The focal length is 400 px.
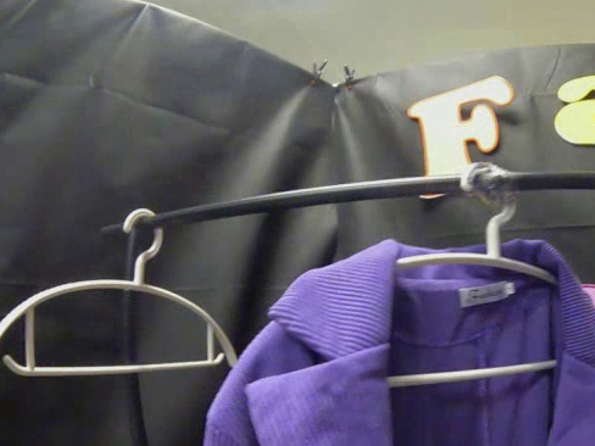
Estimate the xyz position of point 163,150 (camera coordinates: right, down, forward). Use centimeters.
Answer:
(-25.4, -15.8, 69.0)

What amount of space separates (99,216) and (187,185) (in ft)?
0.616

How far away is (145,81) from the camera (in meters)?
0.674

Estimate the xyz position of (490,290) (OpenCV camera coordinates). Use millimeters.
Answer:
(149, 57, 270)

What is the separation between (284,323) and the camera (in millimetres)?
210

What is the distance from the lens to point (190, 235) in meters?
0.688

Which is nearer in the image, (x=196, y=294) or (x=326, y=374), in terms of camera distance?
(x=326, y=374)

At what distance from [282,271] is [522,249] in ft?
1.909

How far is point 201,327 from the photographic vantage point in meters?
0.642

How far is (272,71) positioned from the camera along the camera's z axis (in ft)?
3.107

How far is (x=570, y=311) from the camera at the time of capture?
0.814 ft

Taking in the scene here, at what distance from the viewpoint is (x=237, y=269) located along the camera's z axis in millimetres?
733

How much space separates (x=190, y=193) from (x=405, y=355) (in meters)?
0.571

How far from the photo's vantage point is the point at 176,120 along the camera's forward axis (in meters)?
0.720

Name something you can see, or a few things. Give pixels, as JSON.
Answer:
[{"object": "empty white hanger", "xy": [103, 323]}]

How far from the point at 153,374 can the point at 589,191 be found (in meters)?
0.844

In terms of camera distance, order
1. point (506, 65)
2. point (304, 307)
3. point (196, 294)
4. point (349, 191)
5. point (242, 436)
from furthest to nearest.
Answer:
point (506, 65) → point (196, 294) → point (349, 191) → point (304, 307) → point (242, 436)

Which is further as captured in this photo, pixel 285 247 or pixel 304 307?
pixel 285 247
